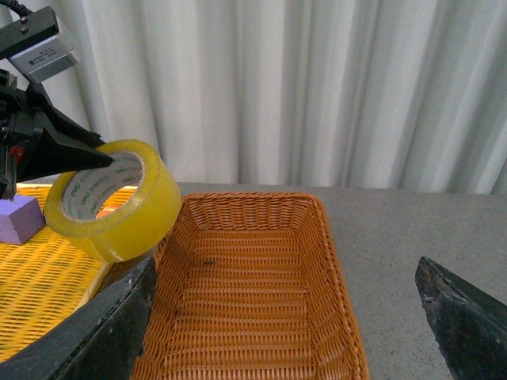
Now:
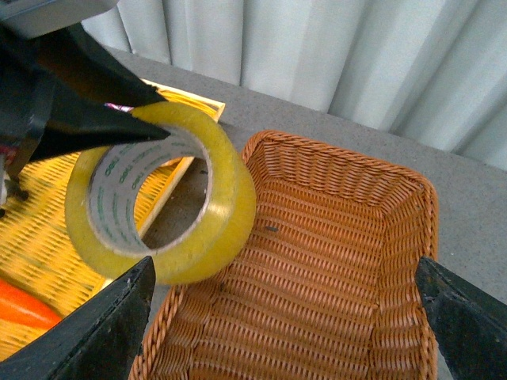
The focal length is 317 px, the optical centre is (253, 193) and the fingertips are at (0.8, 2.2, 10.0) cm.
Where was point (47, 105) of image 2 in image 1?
[43, 122]
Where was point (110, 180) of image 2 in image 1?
[75, 199]
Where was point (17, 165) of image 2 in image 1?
[20, 165]
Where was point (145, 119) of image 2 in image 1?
[96, 149]
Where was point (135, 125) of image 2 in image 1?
[92, 150]
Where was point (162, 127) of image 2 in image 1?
[107, 154]
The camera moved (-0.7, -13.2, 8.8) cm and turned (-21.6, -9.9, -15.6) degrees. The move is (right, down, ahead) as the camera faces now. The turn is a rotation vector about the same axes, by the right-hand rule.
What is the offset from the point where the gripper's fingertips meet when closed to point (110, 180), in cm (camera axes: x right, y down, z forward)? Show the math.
In image 1: (75, 199)
Lens distortion: small
With the camera's turn undone = (75, 199) rotated by (21.6, 9.9, 15.6) degrees = (150, 37)
Shift in y = 37 - 180 = -143 px
Pixels from centre = 37 - 193 = -156 px
Depth = (focal length · move down - pixels from centre · move ahead) / shift = (317 · (-13.2) - (-156) · 8.8) / (-143) = (-4184.4 - (-1372.8)) / (-143) = -2811.6 / (-143) = 19.7 cm
Right of the camera = (x - centre x) · depth / focal length = (110 - 253) · 19.7 / 317 = -8.9 cm
Down from the camera = (y - centre y) · depth / focal length = (180 - 193) · 19.7 / 317 = -0.8 cm
Offset = (right, down, depth) - fingertips = (-8.9, -0.8, 19.7) - (0.8, 2.2, 10.0) = (-9.7, -3.0, 9.7) cm
Would closing now pinch that exact spot? no
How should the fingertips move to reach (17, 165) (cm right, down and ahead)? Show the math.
In image 1: (20, 165)
Lens distortion: small
With the camera's turn undone = (20, 165) rotated by (21.6, 9.9, 15.6) degrees = (102, -15)
Shift in y = -15 - 165 = -180 px
Pixels from centre = -15 - 193 = -208 px
Depth = (focal length · move down - pixels from centre · move ahead) / shift = (317 · (-13.2) - (-208) · 8.8) / (-180) = (-4184.4 - (-1830.4)) / (-180) = -2354 / (-180) = 13.1 cm
Right of the camera ≈ -9.9 cm
Down from the camera ≈ -1.2 cm
Offset = (right, down, depth) - fingertips = (-9.9, -1.2, 13.1) - (0.8, 2.2, 10.0) = (-10.7, -3.4, 3.1) cm
Would closing now pinch that exact spot? no
